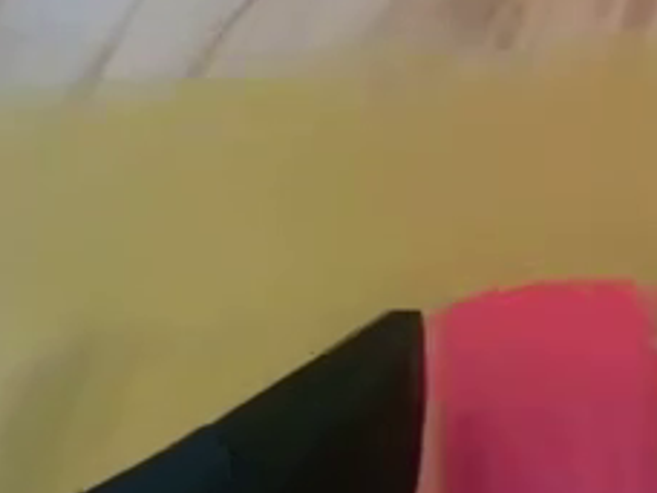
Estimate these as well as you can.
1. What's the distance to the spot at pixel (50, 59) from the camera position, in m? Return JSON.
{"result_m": 0.215}
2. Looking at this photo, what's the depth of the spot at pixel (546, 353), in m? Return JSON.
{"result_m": 0.121}
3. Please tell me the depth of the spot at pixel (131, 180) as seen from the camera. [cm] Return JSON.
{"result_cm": 19.9}
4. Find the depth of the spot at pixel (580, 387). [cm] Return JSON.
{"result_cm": 11.7}
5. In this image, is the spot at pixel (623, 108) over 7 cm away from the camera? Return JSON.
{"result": true}
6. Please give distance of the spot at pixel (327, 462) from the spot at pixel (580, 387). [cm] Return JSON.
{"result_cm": 5.2}
